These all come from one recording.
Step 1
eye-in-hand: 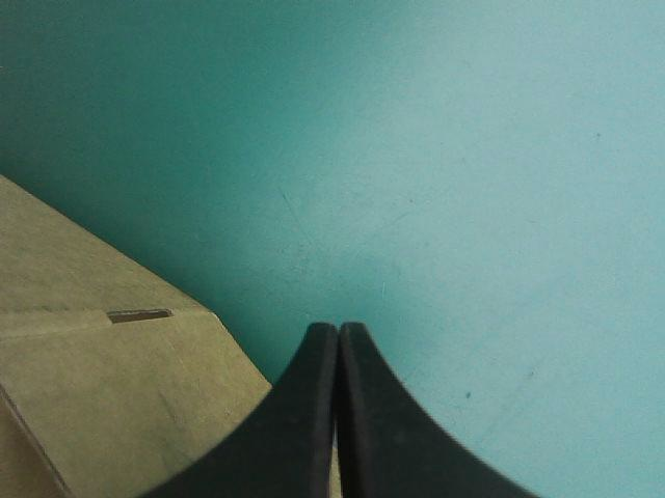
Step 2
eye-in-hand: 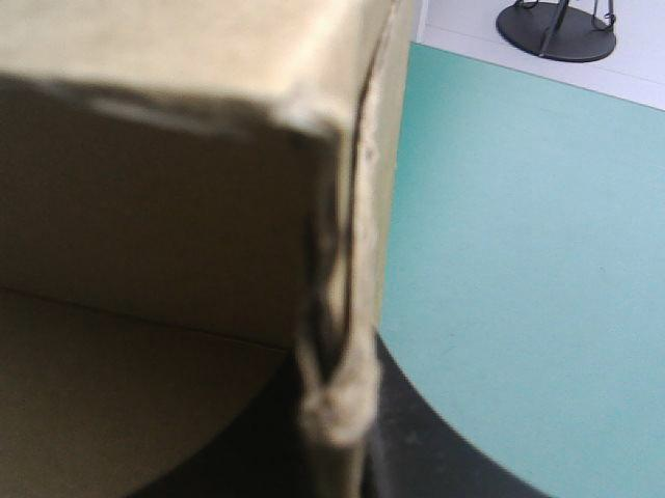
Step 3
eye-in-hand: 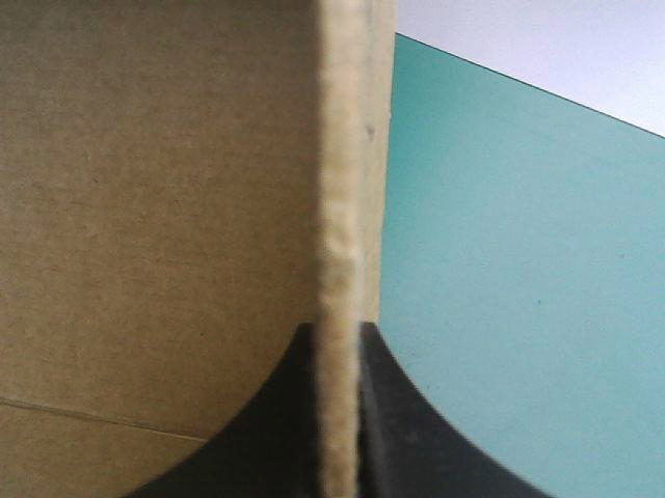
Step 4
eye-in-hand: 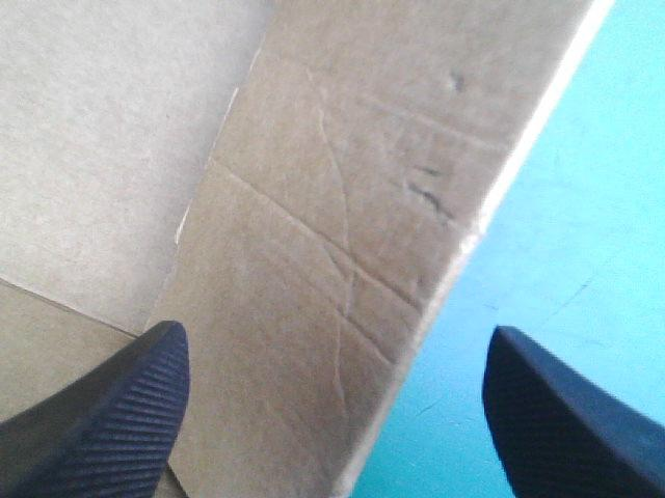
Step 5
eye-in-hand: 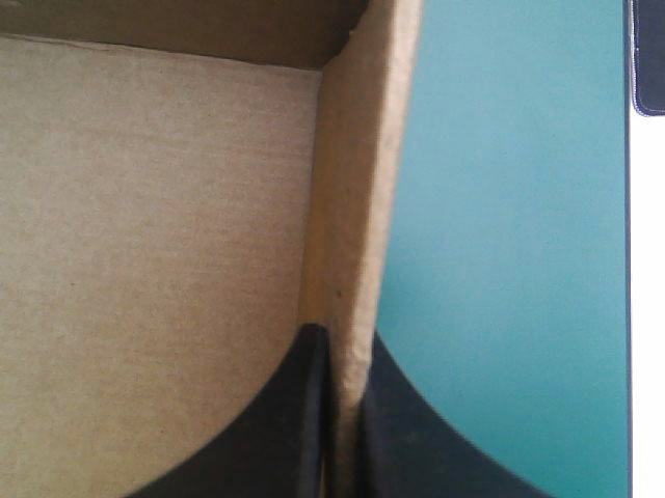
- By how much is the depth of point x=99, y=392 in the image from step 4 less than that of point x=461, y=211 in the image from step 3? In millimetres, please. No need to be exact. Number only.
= 407
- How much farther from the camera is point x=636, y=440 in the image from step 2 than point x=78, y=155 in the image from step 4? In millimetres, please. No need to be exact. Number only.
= 52
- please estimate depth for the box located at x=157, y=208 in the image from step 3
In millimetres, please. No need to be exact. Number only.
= 161
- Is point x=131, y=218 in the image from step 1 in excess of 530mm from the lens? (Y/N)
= N
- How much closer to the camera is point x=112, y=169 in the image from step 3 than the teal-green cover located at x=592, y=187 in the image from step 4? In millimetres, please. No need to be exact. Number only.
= 49
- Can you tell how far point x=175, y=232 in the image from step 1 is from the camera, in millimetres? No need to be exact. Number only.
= 311
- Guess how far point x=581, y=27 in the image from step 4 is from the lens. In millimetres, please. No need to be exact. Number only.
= 95
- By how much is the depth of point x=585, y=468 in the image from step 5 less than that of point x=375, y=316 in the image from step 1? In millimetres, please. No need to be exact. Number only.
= 97
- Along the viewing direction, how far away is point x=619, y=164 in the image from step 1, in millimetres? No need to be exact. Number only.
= 311
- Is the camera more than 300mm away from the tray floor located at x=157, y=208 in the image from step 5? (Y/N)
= N
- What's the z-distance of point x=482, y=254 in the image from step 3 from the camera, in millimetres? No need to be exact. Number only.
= 471
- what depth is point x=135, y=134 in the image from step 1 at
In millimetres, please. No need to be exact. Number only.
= 319
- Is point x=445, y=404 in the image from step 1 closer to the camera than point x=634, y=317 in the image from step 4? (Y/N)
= N
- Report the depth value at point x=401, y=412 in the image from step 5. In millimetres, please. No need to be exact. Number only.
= 82
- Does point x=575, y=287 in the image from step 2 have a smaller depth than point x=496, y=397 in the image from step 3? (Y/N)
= Y
